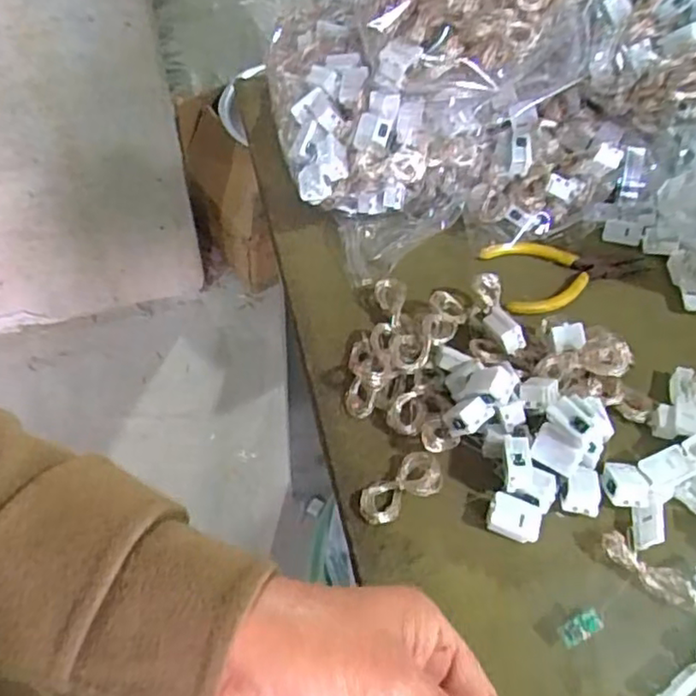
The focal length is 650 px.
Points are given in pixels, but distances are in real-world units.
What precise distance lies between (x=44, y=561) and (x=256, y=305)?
1.15 metres

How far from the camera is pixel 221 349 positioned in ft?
4.20

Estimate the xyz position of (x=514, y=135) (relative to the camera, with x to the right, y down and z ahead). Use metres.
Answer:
(0.118, -0.150, 0.458)

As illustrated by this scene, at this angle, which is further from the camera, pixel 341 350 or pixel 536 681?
pixel 341 350

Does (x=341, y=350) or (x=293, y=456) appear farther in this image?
(x=293, y=456)

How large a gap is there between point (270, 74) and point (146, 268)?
2.674ft

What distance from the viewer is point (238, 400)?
1222 mm

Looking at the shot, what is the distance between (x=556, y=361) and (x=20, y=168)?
92.6cm

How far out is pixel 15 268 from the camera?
3.782 feet

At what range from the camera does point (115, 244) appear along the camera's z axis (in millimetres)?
1181

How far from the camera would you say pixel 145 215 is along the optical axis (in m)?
1.14

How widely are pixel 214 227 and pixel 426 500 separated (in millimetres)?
1122

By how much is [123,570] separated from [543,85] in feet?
1.23

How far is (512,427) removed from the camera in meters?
0.36

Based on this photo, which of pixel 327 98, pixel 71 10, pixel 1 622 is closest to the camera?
pixel 1 622

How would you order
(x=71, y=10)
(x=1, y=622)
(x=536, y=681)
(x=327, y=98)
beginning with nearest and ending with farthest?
(x=1, y=622) → (x=536, y=681) → (x=327, y=98) → (x=71, y=10)

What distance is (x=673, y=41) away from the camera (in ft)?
1.32

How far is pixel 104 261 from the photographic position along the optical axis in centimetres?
120.3

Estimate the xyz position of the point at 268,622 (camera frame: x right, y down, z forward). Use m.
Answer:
(-0.028, 0.097, 0.229)

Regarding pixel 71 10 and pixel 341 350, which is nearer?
pixel 341 350

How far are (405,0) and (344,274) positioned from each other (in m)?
0.17

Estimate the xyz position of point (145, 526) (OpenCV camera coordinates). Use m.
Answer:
(-0.077, 0.068, 0.247)

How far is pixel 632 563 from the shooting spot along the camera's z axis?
0.34 m
